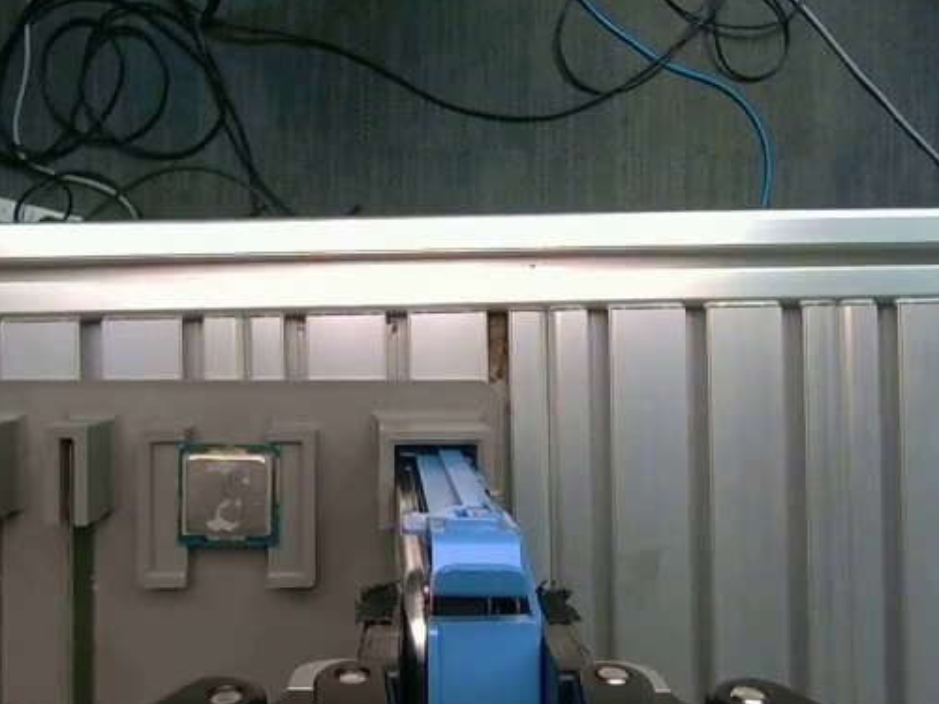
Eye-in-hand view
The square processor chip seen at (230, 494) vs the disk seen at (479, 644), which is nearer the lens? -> The disk is closer to the camera.
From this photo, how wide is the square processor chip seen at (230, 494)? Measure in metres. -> 0.036 metres wide.
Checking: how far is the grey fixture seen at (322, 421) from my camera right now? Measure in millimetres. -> Somewhere near 282 millimetres.
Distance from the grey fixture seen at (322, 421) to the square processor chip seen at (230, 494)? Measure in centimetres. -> I'd say 4.3 centimetres.
